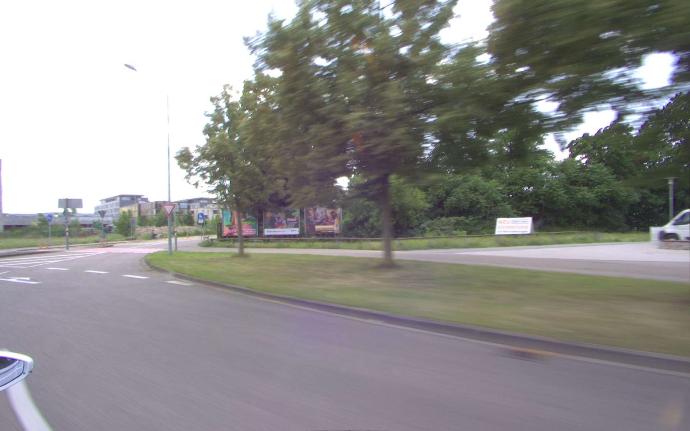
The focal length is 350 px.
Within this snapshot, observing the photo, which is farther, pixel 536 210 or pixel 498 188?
pixel 536 210

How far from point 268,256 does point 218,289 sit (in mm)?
9764

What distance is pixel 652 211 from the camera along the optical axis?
1687 inches

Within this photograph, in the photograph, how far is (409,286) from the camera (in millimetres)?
9254

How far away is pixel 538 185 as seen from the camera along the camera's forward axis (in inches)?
1520

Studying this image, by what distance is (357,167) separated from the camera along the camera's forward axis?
9.68 meters

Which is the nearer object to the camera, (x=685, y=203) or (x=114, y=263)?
(x=114, y=263)

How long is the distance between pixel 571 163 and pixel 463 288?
38.4 m

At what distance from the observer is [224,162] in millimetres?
16810

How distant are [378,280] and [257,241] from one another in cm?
2521

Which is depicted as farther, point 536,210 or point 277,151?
point 536,210

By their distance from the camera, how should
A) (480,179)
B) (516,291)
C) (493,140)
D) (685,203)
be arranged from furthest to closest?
1. (685,203)
2. (480,179)
3. (493,140)
4. (516,291)

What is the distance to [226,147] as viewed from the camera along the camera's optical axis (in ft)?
54.0

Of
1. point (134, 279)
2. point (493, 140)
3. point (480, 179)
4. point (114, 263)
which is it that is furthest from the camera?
point (480, 179)

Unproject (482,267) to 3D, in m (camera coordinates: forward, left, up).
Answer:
(13.22, -5.15, -1.62)

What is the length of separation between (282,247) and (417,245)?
9.95m

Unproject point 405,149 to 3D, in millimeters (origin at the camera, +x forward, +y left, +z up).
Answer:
(9021, -1525, 1776)

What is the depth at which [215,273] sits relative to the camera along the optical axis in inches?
442

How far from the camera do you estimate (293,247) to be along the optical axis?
25902 millimetres

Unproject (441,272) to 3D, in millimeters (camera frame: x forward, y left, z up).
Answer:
(12156, -3317, -1681)

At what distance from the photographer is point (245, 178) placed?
16242 mm

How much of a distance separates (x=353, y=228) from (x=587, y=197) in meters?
26.1

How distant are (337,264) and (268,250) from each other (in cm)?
966
